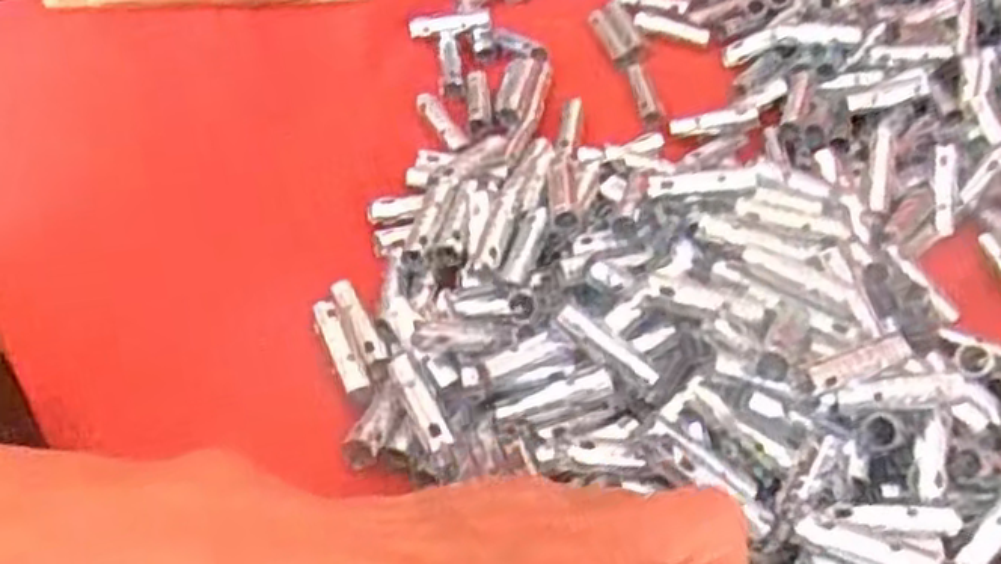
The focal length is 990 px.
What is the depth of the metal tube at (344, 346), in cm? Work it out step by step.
Edge pixels: (319, 300), (361, 391)
True size ≈ 3.4 cm
Apparent size = √((361 − 319)² + (391 − 300)²) = 100 px
Depth = focal length × true size / apparent size = 990 × 3.4 / 100 = 33.7 cm
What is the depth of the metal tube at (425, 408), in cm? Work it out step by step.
Edge pixels: (398, 354), (440, 448)
True size ≈ 3.3 cm
Apparent size = √((440 − 398)² + (448 − 354)²) = 103 px
Depth = focal length × true size / apparent size = 990 × 3.3 / 103 = 31.7 cm
